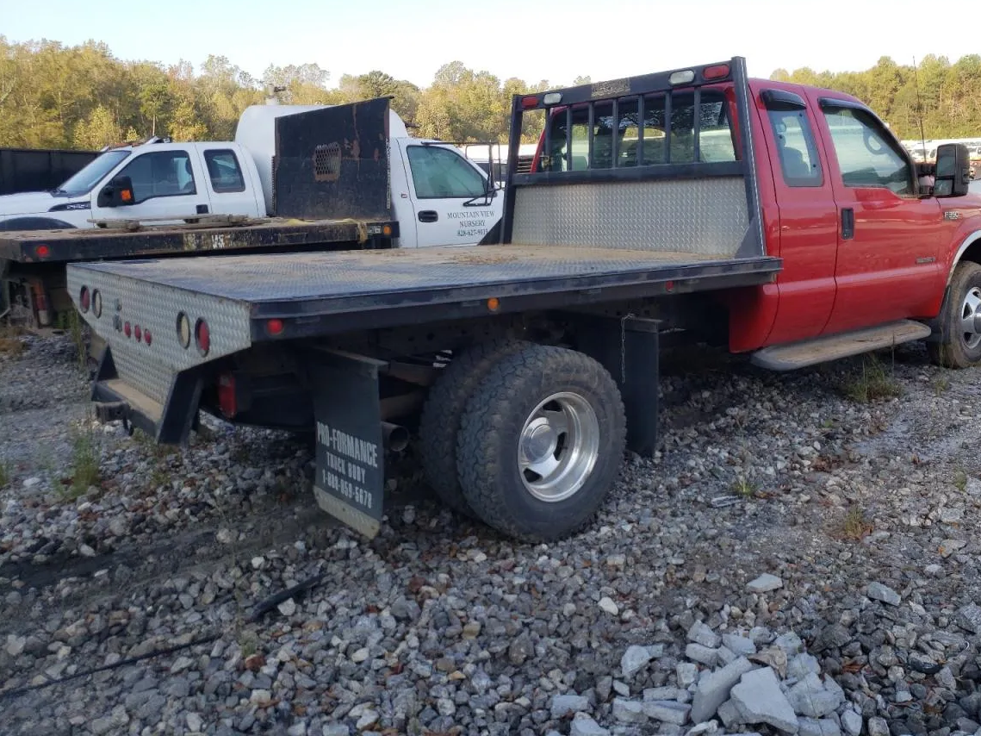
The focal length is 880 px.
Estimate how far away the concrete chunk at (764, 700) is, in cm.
261.3
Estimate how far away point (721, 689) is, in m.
2.705
